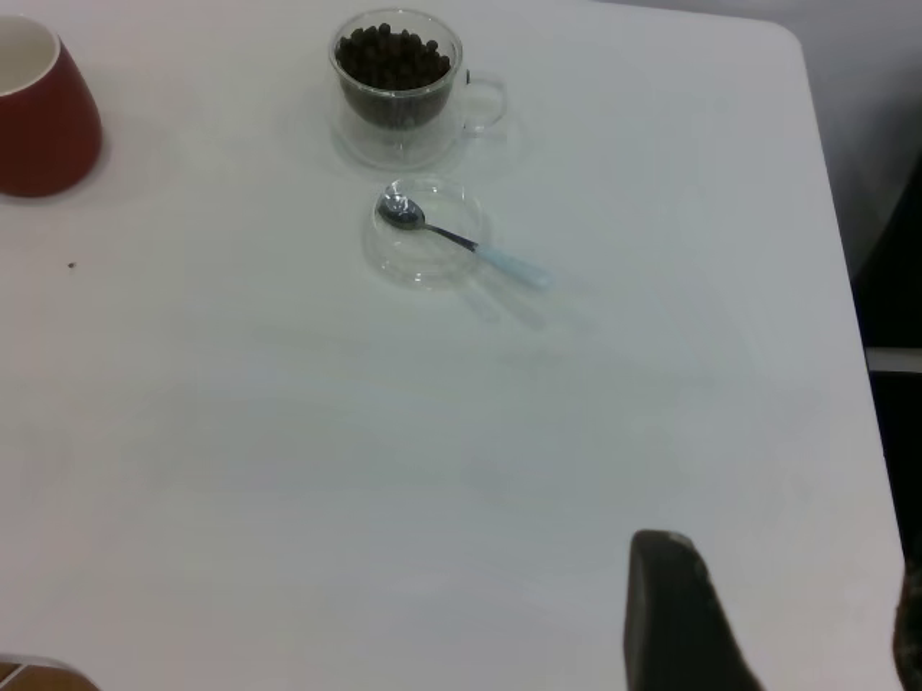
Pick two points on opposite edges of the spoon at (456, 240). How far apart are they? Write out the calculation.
True size ≈ 12.7 cm
Edge pixels: (381, 201), (545, 288)
Size in the image = √((545 - 381)² + (288 - 201)²) = 186 px
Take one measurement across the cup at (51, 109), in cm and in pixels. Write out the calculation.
True size ≈ 10.3 cm
Edge pixels: (51, 30), (51, 193)
Size in the image = 193 - 30 = 163 px
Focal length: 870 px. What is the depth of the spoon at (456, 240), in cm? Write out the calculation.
Depth = focal length · true size / size in the image = 870 · 12.7 / 186 = 59.4 cm
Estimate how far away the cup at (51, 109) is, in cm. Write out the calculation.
Depth = focal length · true size / size in the image = 870 · 10.3 / 163 = 55.0 cm
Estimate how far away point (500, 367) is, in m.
0.54
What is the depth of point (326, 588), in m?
0.46
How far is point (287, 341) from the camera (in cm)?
53.8
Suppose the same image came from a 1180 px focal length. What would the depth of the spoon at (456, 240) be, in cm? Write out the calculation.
Depth = focal length · true size / size in the image = 1180 · 12.7 / 186 = 80.6 cm
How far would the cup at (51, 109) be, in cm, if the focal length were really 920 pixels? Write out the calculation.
Depth = focal length · true size / size in the image = 920 · 10.3 / 163 = 58.1 cm
